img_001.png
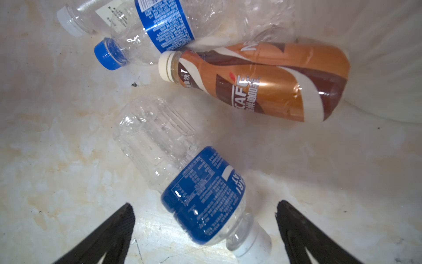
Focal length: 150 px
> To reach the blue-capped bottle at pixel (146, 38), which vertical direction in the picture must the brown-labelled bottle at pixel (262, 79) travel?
Up.
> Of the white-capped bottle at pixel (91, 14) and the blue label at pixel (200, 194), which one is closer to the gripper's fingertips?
The blue label.
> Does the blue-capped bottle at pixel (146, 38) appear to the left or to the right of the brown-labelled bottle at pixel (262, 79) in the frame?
Left.
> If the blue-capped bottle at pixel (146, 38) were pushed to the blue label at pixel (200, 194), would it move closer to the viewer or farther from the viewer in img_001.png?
Closer.
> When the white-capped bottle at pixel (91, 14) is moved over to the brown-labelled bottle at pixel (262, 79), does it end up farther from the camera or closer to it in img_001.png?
Closer.
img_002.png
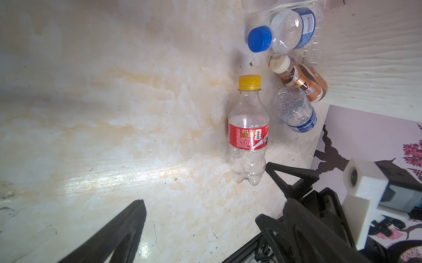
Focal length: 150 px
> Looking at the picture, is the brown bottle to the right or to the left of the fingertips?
Right.
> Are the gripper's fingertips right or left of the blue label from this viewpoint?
Left.
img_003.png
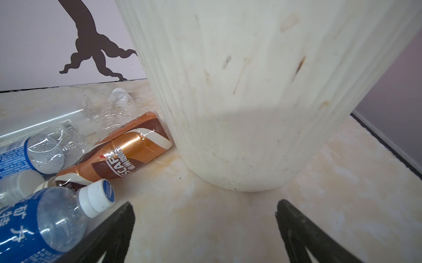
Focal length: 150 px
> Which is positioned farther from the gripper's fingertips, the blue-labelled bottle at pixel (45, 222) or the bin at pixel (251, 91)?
The blue-labelled bottle.
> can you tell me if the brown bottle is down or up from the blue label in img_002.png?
Up.
